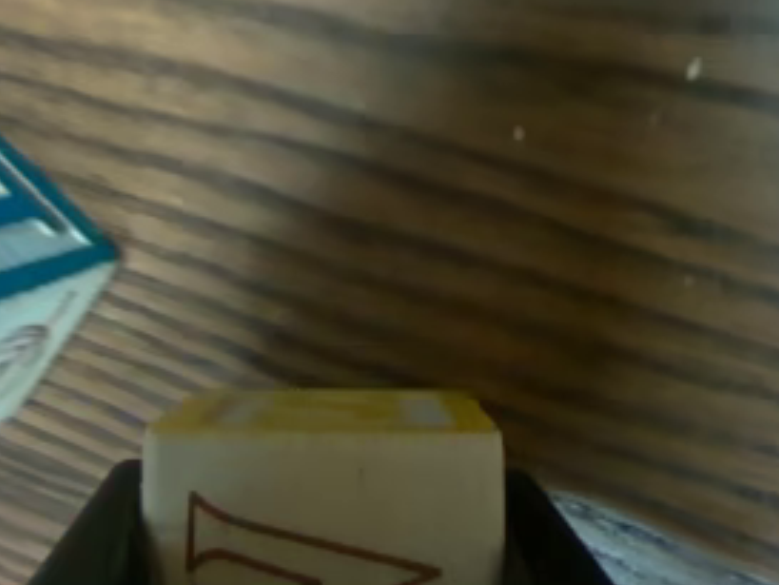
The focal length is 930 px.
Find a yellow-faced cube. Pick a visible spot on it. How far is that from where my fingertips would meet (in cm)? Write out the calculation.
Where the fingertips would meet: at (355, 518), depth ~ 9.5 cm
Yellow-faced cube: at (323, 492), depth ~ 7.6 cm
Forward = object depth - fingertip depth = 7.6 - 9.5 = -1.9 cm
Right of the fingertips ~ -0.3 cm
Down from the fingertips ~ -0.9 cm
Total distance = sqrt(forward**2 + right**2 + down**2) = sqrt((-1.9)**2 + (-0.3)**2 + (-0.9)**2) = 2.1 cm
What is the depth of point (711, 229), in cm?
9.8
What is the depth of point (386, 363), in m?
0.112
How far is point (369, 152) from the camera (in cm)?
10.9
